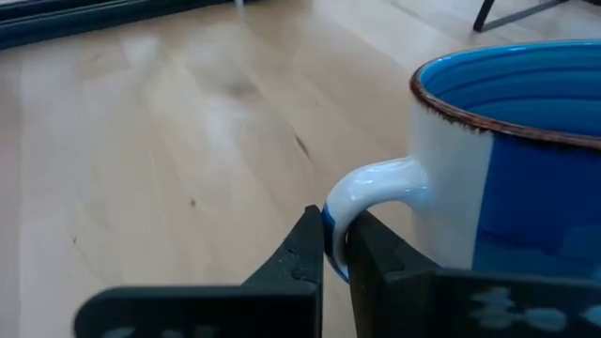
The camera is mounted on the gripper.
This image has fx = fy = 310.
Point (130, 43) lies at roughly 34.7 cm from the camera.
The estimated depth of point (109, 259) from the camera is 17.3 cm.
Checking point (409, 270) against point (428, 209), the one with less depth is point (409, 270).
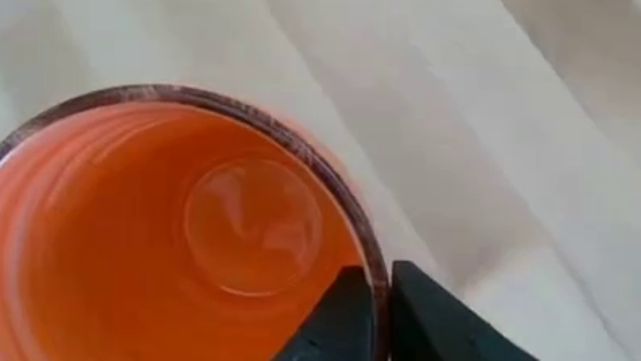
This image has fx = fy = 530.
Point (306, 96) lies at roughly 25.4 cm from the camera.
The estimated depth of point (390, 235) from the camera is 23.6 cm.
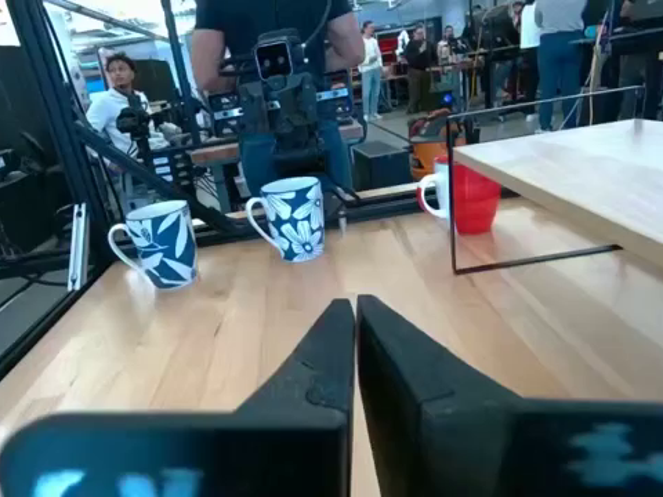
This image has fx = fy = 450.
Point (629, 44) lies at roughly 347.6 cm from the camera.
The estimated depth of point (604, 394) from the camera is 32.8 cm.
